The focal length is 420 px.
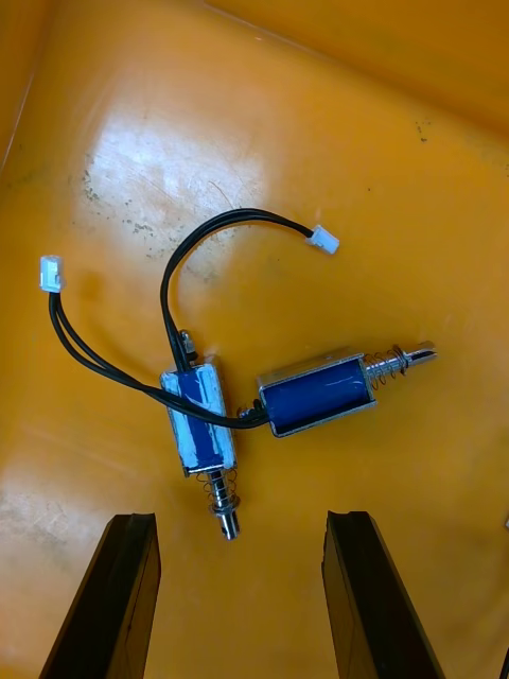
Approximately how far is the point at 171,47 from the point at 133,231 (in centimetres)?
5.2

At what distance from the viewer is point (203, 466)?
114 mm

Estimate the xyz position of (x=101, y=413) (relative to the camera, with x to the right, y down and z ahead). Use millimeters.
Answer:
(-44, 26, 127)

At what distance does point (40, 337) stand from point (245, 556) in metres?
0.094

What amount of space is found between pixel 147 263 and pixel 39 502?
0.274 feet

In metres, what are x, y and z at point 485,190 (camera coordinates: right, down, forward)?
(0.069, -0.040, 0.118)

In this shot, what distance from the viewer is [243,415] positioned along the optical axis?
116mm

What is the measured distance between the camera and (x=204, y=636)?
0.136 m

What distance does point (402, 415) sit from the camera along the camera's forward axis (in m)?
0.126

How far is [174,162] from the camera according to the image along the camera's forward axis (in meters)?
0.118

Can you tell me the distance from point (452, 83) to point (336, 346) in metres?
0.076

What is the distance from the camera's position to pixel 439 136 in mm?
117

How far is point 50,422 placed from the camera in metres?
0.128

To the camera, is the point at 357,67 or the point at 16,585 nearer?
the point at 357,67

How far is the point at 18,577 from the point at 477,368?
161mm

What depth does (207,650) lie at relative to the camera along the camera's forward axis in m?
0.137

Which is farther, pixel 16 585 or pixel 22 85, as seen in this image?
pixel 16 585

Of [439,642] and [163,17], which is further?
[439,642]

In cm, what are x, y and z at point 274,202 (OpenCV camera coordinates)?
(0.8, -3.6, 11.9)

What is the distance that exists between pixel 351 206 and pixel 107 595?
0.362 feet

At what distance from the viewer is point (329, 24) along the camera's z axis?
0.105m
